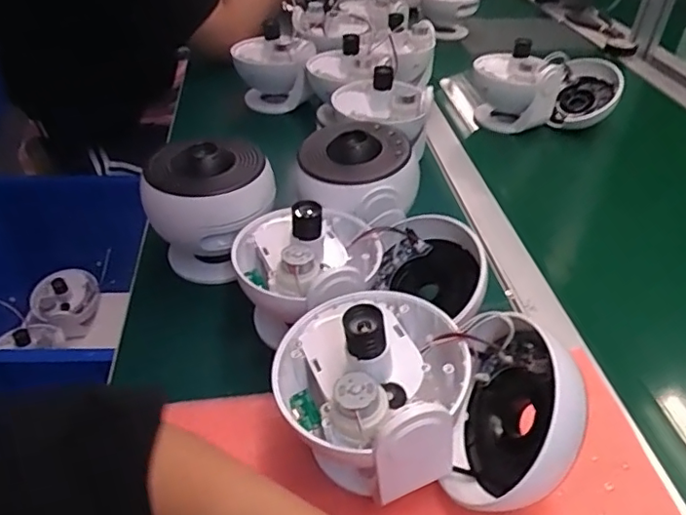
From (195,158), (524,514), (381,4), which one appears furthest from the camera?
(381,4)

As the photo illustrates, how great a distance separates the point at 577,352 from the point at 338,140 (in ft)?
0.891

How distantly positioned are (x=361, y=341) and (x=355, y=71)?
49.3 centimetres

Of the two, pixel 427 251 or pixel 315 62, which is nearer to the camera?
pixel 427 251

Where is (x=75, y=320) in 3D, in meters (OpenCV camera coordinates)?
(-0.490, 0.115, 1.009)

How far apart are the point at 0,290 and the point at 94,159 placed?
11.86 inches

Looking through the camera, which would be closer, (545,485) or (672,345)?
(545,485)

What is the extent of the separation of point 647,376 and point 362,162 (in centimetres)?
119.0

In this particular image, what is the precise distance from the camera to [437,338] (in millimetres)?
350

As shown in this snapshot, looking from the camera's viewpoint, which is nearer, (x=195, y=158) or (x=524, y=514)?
(x=524, y=514)

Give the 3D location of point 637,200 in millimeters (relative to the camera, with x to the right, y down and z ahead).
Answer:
(637, -123, 1190)

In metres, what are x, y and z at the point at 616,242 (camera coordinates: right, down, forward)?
(0.619, -0.034, 1.248)

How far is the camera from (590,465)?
368 millimetres

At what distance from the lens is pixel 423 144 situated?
26.40 inches

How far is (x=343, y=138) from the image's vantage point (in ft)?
1.643

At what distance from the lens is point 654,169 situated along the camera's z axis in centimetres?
114.4

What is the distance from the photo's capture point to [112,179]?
95.6 cm

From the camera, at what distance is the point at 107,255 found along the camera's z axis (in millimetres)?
1025

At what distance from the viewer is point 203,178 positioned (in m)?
0.468

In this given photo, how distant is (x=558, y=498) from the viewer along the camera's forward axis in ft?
1.147

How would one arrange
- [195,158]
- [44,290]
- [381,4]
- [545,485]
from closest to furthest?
1. [545,485]
2. [195,158]
3. [381,4]
4. [44,290]

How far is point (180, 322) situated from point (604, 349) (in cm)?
117.1

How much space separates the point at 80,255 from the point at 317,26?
1.965 feet
